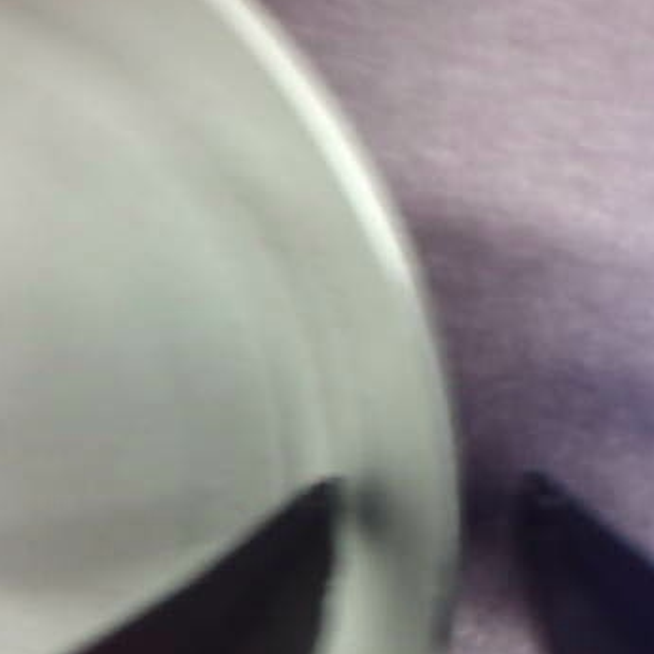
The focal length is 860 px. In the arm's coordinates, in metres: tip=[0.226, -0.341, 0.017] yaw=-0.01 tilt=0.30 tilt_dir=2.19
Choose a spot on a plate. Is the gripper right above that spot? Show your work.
Plate: pixel (120, 309)
Where the gripper would land: (430, 503)
Error right in the image ≈ -0.049 m
Error up in the image ≈ 0.030 m
Image right, in the arm's axes = (cos(yaw), sin(yaw)) = (cos(-0.01), sin(-0.01)) = (1.000, -0.010)
Image up, in the arm's axes = (-sin(yaw), cos(yaw)) = (0.010, 1.000)
Move = error right · image right + error up · image up = -0.049 · (1.000, -0.010) + 0.030 · (0.010, 1.000) = (-0.049, 0.030) m
Goal = tip + move = (0.226, -0.341) + (-0.049, 0.030) = (0.177, -0.311) m
Distance to move = √((-0.049)² + 0.030²) = 0.057 m
Lined up (within 0.02 m)? 0.057 ≥ 0.02, so no
